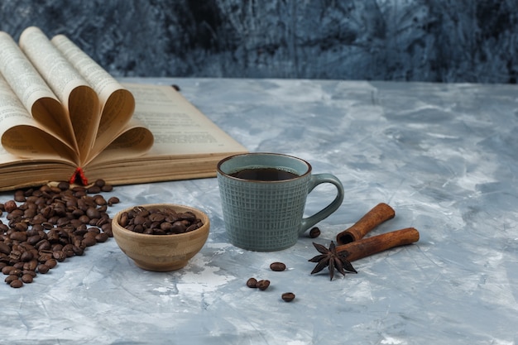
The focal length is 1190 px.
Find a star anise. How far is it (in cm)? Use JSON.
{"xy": [331, 260], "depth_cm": 96.0}
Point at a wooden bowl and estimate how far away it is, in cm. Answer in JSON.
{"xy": [161, 244], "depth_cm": 93.1}
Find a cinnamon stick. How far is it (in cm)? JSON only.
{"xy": [379, 243], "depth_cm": 100.0}
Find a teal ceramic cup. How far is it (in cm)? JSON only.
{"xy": [270, 201], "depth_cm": 98.2}
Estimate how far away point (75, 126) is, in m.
1.162
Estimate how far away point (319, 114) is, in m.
1.482
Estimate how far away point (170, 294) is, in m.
0.923
